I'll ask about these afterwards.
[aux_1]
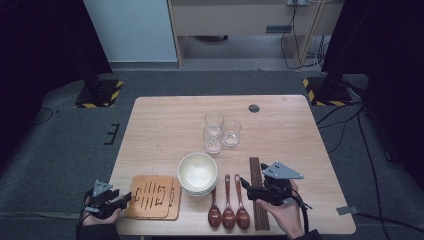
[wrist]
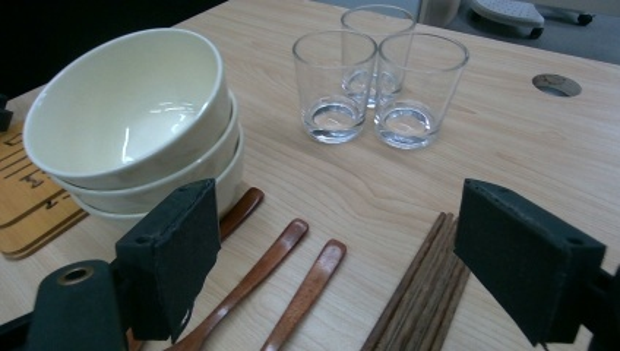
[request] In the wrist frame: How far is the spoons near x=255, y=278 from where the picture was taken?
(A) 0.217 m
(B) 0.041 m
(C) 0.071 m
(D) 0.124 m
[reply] A
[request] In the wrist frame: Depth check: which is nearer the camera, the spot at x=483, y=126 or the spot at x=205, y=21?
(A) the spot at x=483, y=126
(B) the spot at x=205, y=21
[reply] A
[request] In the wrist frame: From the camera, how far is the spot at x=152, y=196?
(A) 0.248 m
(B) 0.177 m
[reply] B
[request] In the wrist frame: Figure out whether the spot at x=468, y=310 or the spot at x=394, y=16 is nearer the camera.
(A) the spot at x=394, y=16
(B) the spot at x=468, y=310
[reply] B
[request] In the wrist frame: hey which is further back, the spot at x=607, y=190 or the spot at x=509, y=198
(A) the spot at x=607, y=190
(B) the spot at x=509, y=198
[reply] A
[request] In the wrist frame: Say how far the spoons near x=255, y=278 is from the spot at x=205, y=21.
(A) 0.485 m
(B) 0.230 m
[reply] A
